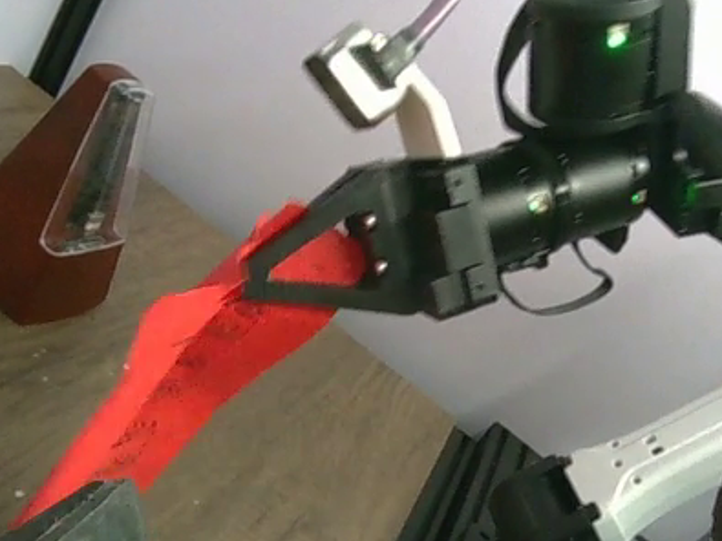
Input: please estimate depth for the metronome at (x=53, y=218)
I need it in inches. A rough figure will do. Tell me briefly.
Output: Estimated at 22 in.
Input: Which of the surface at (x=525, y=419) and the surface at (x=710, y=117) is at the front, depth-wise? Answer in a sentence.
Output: The surface at (x=710, y=117) is nearer.
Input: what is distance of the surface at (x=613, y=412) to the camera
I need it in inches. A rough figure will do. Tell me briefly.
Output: Depth: 32 in.
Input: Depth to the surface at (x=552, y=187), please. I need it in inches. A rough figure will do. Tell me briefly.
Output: Estimated at 13 in.
